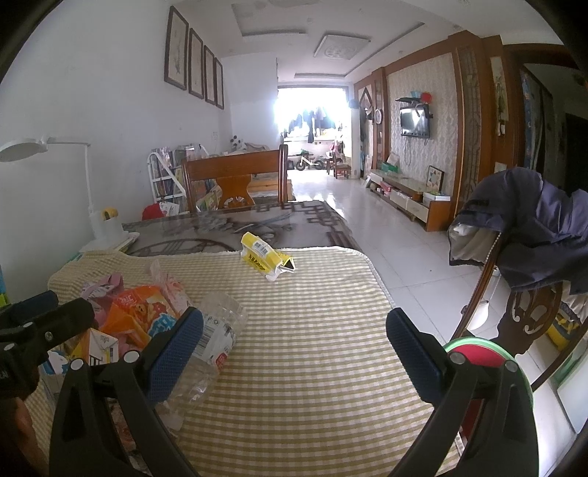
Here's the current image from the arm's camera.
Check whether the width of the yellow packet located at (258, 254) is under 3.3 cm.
Nope.
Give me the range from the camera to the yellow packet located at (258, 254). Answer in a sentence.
It's about 40.9 cm away.
